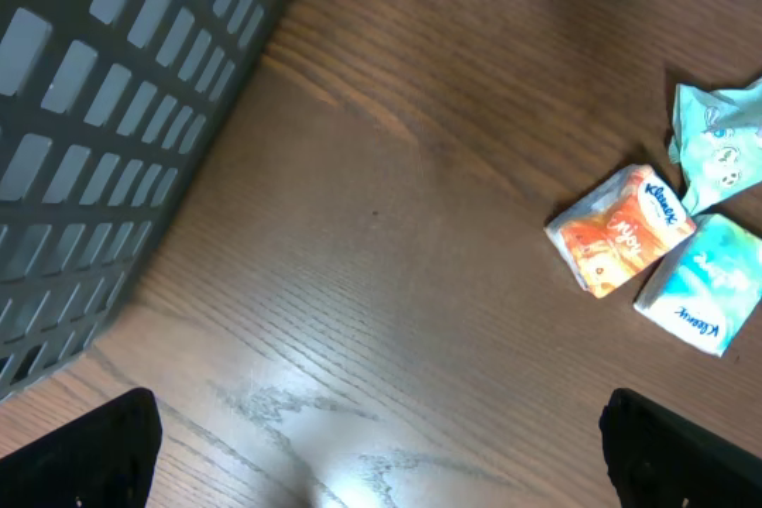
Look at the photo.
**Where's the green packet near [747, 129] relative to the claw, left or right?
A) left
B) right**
B) right

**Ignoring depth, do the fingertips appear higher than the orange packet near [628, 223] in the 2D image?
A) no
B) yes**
A) no

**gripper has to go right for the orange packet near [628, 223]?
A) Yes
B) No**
A) Yes

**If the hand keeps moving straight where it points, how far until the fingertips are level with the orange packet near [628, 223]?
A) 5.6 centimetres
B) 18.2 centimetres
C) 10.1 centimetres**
B) 18.2 centimetres

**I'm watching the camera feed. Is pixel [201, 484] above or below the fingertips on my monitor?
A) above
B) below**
B) below

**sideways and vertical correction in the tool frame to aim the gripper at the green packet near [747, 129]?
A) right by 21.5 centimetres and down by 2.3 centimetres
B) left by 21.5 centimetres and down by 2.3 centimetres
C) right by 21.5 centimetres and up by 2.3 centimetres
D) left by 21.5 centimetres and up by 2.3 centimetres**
C) right by 21.5 centimetres and up by 2.3 centimetres

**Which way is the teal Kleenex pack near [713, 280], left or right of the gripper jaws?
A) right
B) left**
A) right

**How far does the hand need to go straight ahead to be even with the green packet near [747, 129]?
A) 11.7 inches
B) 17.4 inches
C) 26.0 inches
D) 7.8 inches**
D) 7.8 inches

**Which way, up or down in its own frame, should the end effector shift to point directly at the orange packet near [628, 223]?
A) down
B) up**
A) down

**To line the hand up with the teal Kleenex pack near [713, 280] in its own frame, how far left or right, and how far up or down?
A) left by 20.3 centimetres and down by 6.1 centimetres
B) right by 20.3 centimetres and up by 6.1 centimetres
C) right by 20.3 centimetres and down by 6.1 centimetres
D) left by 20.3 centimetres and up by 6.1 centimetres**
C) right by 20.3 centimetres and down by 6.1 centimetres

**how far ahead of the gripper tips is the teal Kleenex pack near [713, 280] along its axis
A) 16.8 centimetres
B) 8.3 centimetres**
A) 16.8 centimetres

